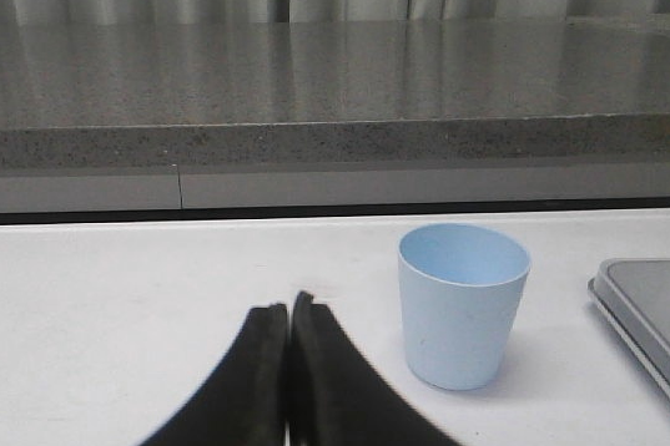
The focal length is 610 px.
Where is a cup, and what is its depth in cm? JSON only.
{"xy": [462, 304], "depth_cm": 33.5}
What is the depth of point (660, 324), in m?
0.370
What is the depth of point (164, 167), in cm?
56.9
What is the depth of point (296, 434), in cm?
10.2
